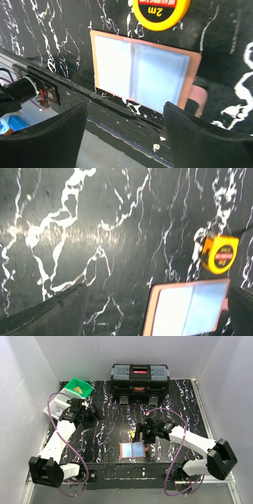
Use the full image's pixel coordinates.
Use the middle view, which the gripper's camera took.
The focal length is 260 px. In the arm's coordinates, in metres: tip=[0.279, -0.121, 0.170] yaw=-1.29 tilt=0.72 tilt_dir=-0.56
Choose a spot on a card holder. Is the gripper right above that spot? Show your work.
Card holder: at (186, 313)
Going straight down, the gripper lands at: (77, 226)
Gap right in the image ≈ 0.152 m
Gap up in the image ≈ -0.168 m
Image right, in the arm's axes = (cos(yaw), sin(yaw)) = (cos(-1.29), sin(-1.29)) = (0.277, -0.961)
Image up, in the arm's axes = (-sin(yaw), cos(yaw)) = (0.961, 0.277)
Move = gap right · image right + gap up · image up = 0.152 · (0.277, -0.961) + (-0.168) · (0.961, 0.277) = (-0.119, -0.193) m
Target = tip + move = (0.279, -0.121) + (-0.119, -0.193) = (0.160, -0.314) m
Distance to move = √((-0.119)² + (-0.193)²) = 0.227 m
Lined up (within 0.02 m)? 0.227 ≥ 0.02, so no
